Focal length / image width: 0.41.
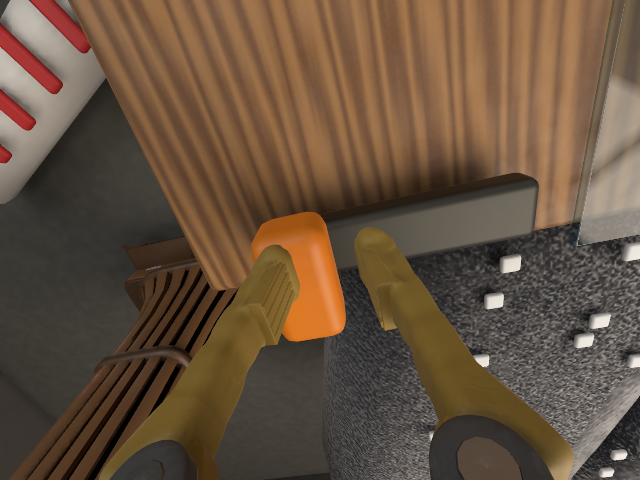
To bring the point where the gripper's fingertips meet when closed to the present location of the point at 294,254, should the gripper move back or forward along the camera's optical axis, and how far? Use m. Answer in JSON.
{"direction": "forward", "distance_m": 0.032}

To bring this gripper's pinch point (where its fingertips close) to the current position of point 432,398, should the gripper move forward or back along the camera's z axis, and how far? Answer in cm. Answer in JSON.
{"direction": "back", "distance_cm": 6.4}

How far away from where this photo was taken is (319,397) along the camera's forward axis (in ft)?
4.811

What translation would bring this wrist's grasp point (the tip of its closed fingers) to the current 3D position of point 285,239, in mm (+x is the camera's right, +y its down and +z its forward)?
(-24, -12, 32)

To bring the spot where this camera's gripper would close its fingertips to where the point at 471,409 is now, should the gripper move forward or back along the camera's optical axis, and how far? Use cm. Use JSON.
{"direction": "back", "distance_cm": 8.0}

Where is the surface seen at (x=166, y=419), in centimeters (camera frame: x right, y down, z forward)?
(-3.8, 4.4, 6.8)

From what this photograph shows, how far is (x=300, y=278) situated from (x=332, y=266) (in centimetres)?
2.3

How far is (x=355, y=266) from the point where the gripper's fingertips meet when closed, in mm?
104

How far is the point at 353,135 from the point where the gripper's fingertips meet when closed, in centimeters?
13.9

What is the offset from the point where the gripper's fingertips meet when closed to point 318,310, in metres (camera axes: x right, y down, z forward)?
(-0.004, 0.036, 0.051)

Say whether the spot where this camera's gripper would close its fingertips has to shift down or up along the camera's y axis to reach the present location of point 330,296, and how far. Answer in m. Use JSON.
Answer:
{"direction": "down", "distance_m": 0.026}

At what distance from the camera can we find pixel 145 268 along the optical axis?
37.82 inches

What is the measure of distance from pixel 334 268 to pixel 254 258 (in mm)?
54

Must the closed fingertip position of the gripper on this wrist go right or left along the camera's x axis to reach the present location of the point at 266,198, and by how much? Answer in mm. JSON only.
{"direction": "left", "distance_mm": 52}

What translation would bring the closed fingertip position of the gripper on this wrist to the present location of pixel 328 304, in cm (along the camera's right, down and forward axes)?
(0.3, 3.2, 4.9)

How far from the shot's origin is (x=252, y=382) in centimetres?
142.0

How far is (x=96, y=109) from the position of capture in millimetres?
863

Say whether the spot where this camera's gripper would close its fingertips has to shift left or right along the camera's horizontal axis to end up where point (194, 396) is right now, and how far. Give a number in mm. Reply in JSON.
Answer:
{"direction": "left", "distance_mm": 36}

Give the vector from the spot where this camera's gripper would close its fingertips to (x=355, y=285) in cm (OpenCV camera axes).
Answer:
(5.2, 5.9, 29.5)

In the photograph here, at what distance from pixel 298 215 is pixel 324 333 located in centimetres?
8.5
